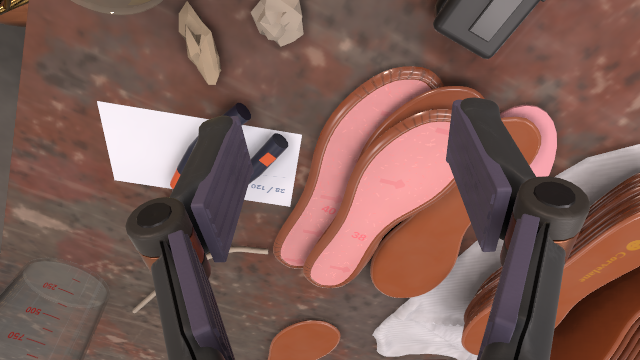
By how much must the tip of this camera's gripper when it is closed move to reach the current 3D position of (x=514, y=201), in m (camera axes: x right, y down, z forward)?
(0.042, 0.015, -0.030)

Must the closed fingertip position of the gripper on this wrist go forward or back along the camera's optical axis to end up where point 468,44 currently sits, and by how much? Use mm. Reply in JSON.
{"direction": "forward", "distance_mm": 117}

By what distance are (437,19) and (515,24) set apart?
4.6 cm

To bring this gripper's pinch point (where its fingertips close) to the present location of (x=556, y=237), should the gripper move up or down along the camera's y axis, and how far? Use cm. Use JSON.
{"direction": "down", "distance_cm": 2.2}

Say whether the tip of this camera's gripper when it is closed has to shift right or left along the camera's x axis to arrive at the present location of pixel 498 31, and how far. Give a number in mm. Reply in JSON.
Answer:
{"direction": "right", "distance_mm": 99}

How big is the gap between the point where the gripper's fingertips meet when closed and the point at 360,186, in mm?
211

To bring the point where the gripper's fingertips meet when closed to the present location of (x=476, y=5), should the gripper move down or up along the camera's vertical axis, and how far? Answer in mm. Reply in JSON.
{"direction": "up", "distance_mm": 93}

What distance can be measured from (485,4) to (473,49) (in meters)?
0.03

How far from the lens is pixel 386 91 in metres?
0.30

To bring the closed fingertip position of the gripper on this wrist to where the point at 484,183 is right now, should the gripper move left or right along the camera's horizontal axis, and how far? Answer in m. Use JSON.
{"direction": "right", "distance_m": 0.034}

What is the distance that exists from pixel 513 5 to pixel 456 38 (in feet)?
0.11

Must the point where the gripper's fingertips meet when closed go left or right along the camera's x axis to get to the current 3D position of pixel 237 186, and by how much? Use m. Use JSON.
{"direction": "left", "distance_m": 0.035}

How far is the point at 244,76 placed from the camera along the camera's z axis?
304 millimetres

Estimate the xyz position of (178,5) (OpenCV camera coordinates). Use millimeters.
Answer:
(-95, -117, 273)

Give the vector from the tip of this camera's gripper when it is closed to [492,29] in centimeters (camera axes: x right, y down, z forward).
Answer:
(9.5, -8.1, 10.8)

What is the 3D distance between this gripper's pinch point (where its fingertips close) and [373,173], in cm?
20.2

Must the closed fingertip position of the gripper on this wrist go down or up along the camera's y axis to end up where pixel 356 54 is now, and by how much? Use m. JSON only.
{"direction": "up", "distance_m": 0.080}

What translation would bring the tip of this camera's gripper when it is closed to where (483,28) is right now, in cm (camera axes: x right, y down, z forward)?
(8.9, -8.2, 10.8)

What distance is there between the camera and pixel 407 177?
0.34 meters

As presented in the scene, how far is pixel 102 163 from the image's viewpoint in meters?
0.37
